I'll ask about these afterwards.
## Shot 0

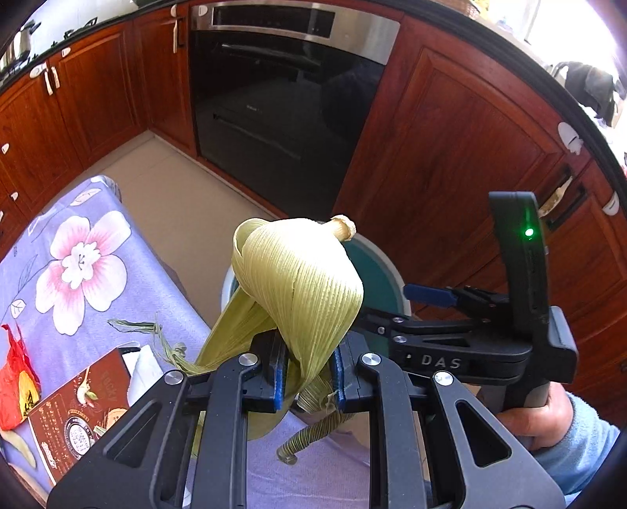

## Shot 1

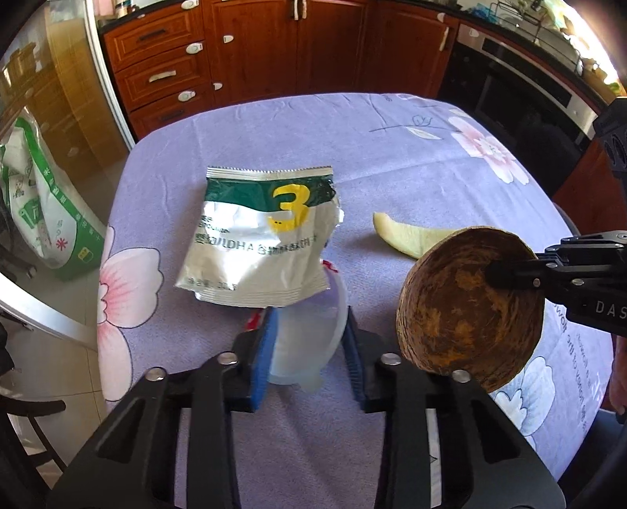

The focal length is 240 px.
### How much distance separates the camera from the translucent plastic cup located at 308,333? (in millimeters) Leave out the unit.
116

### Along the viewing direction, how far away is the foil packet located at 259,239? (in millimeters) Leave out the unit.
150

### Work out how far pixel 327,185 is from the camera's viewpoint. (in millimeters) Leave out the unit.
173

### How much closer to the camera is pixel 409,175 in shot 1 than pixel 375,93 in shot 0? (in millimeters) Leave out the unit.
121

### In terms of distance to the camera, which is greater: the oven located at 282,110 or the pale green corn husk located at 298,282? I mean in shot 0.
oven

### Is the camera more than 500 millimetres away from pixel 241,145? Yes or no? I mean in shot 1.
No

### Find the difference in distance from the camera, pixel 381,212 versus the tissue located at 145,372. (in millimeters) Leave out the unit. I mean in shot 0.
376

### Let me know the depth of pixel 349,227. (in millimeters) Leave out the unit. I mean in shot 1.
177

